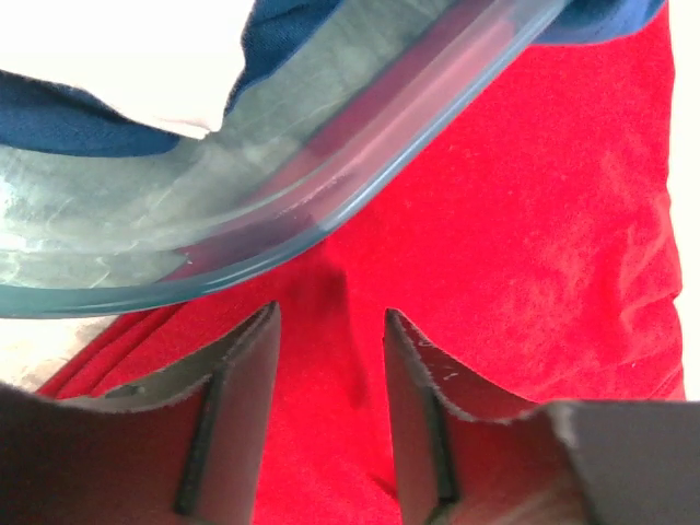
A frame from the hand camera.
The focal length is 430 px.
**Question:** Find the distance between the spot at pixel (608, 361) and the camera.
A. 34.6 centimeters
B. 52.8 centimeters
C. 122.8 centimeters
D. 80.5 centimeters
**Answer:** A

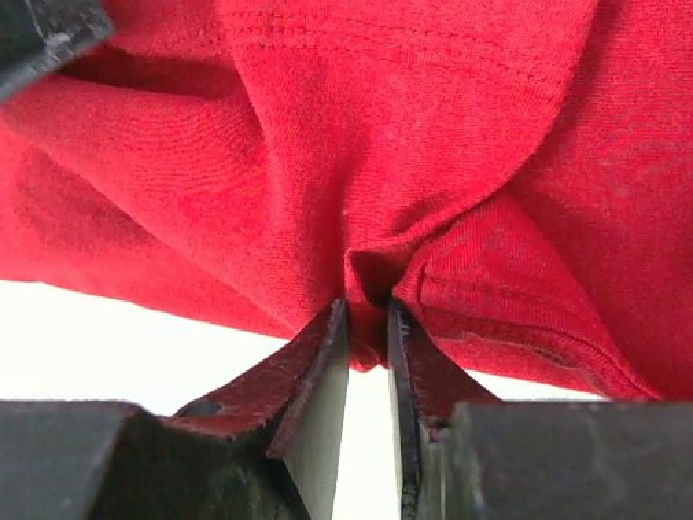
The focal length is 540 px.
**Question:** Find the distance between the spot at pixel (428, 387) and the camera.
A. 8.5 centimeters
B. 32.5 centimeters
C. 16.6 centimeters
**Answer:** A

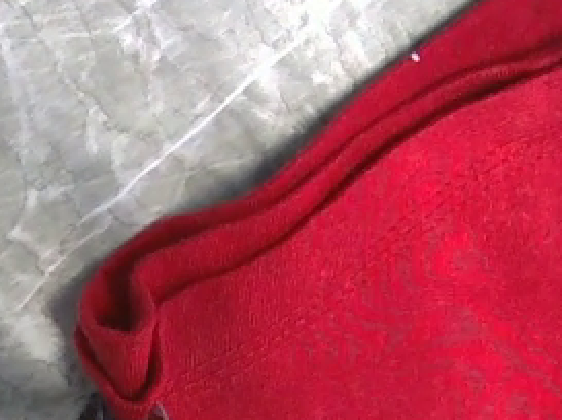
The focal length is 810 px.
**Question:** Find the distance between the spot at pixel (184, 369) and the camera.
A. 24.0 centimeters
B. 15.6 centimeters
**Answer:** B

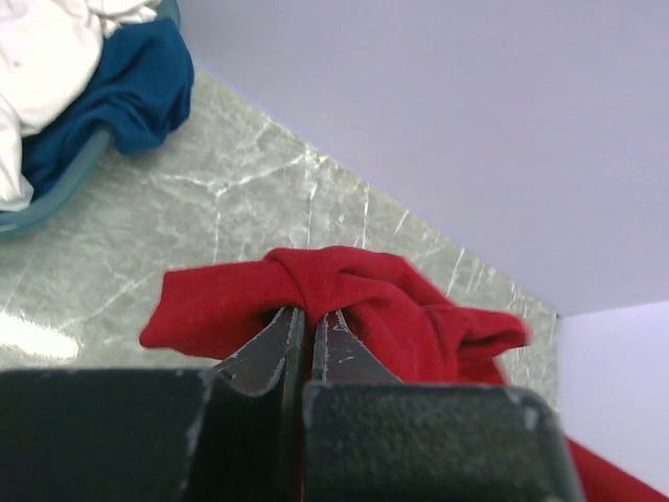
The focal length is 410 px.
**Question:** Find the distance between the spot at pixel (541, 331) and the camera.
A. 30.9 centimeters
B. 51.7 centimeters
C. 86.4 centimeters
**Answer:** C

